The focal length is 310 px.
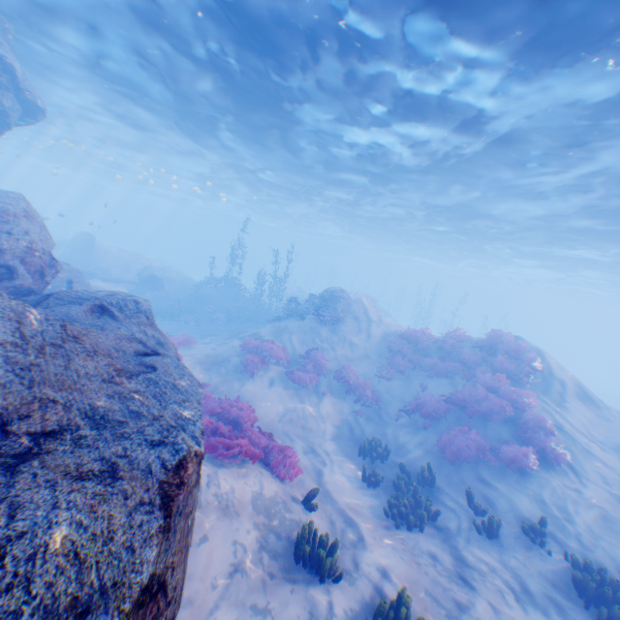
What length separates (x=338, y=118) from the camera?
49.3 feet

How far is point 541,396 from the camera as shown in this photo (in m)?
13.4

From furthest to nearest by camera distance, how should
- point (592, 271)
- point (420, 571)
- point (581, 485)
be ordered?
point (592, 271) → point (581, 485) → point (420, 571)

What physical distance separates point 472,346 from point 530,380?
3.10 metres

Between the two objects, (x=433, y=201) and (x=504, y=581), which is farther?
(x=433, y=201)

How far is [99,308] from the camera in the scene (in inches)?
261

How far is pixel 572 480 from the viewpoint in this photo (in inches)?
380

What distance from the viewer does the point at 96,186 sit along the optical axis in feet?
219

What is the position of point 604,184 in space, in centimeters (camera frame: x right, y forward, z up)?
(1428, 1505, 609)

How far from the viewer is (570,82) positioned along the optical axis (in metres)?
9.60

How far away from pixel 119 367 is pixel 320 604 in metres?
5.03

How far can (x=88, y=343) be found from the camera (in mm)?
4613

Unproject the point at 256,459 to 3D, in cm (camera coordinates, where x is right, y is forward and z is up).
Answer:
(-125, 721, -348)

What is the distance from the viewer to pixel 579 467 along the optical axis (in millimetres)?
10141

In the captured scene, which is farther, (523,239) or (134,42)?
(523,239)

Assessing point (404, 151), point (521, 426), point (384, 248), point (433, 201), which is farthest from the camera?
point (384, 248)

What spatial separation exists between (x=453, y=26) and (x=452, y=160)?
8445 millimetres

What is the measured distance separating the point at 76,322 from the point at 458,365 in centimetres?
1499

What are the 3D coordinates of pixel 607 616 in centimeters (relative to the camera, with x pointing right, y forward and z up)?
(580, 604, -597)

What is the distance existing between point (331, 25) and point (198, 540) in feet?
45.2

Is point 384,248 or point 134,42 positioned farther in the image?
point 384,248

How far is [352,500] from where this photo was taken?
29.0 ft

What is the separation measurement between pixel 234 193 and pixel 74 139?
53.8 feet
